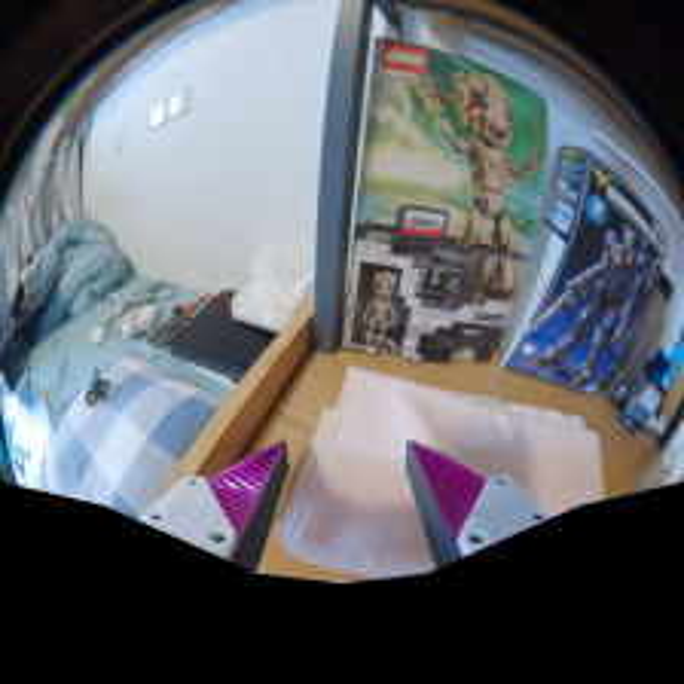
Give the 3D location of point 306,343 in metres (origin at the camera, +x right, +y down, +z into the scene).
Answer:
(-0.041, 0.003, 0.306)

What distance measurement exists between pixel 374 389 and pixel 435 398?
6.4cm

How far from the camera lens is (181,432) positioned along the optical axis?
230mm

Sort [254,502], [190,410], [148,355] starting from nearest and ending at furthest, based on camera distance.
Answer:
1. [254,502]
2. [190,410]
3. [148,355]

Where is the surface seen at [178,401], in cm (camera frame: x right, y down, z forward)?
(-19.3, 7.1, 26.6)

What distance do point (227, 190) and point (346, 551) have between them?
62.5 cm

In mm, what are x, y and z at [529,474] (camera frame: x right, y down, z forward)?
(180, 129, 182)

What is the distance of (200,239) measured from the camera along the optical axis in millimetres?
574

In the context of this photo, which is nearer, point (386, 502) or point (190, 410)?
point (386, 502)

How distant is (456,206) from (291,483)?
0.927ft

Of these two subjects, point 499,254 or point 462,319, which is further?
point 462,319

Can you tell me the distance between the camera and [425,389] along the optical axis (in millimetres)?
265

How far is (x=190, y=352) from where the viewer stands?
446mm

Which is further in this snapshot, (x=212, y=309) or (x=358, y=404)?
(x=212, y=309)

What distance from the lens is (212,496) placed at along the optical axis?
81mm

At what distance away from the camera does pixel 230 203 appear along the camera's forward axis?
48.6cm

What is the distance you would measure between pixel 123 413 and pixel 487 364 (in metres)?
0.475

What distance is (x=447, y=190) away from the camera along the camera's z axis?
20.0 centimetres

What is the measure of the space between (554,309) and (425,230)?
17.8 centimetres

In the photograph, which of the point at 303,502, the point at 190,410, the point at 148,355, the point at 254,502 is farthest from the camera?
the point at 148,355

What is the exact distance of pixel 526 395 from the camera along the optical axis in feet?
0.904

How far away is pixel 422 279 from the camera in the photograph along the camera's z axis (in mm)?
254

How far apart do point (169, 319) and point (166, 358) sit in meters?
0.156
